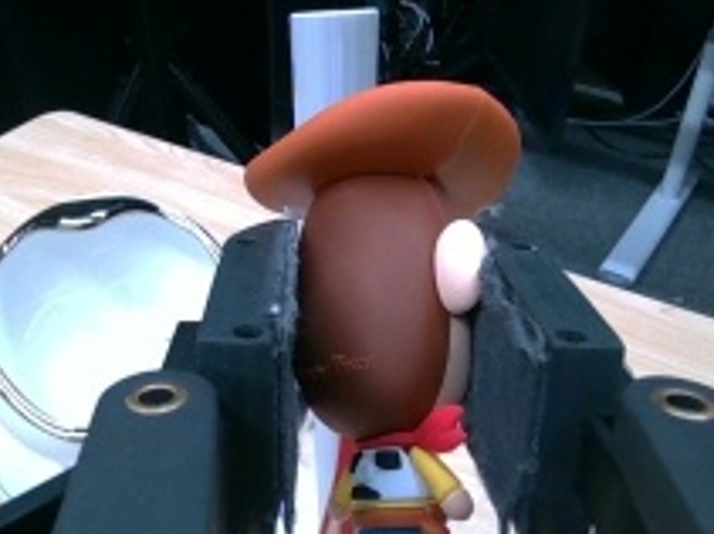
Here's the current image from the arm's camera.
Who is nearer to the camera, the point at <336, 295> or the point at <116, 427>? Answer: The point at <116, 427>
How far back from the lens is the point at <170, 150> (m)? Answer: 0.638 m
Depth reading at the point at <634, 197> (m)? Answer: 1.720 m
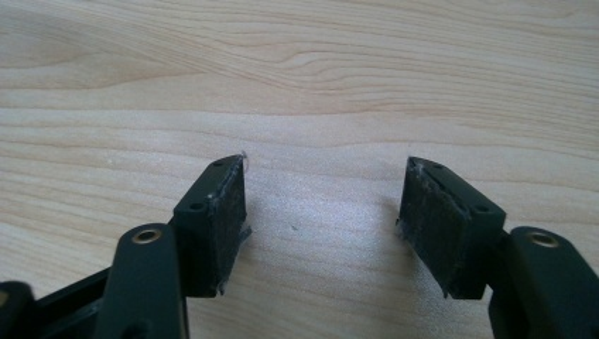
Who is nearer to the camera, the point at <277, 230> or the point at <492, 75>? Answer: The point at <277, 230>
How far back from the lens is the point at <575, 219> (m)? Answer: 0.110 m
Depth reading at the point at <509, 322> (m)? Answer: 0.061 m
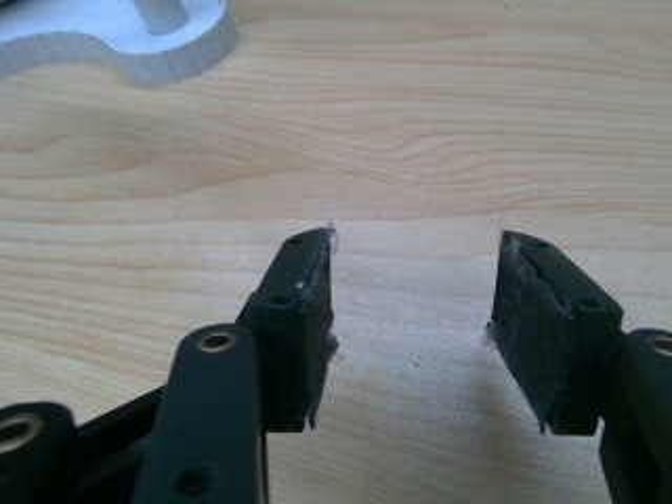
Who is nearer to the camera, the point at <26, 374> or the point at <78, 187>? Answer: The point at <26, 374>
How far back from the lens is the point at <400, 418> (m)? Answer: 0.115 m
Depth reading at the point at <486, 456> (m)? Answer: 0.107 m
